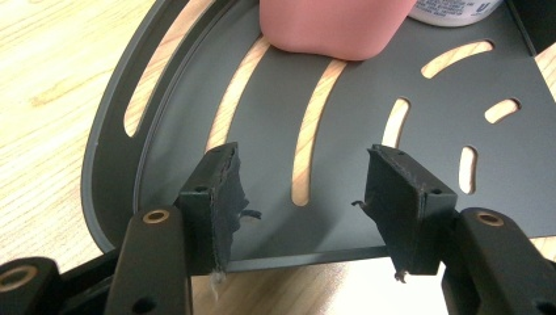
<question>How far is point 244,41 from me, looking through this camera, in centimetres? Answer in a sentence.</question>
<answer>Point 244,41 appears at a camera distance of 15.1 centimetres.</answer>
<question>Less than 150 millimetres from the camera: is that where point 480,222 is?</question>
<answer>yes</answer>
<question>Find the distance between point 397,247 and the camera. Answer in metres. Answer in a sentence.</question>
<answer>From where the picture was taken, point 397,247 is about 0.079 metres away.</answer>
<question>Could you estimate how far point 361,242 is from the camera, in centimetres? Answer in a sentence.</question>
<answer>The depth of point 361,242 is 12.1 centimetres.</answer>
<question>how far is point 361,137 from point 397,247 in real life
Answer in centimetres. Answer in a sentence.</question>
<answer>The estimated distance from point 361,137 to point 397,247 is 7.0 centimetres.</answer>
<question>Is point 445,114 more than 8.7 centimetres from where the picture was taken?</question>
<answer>yes</answer>
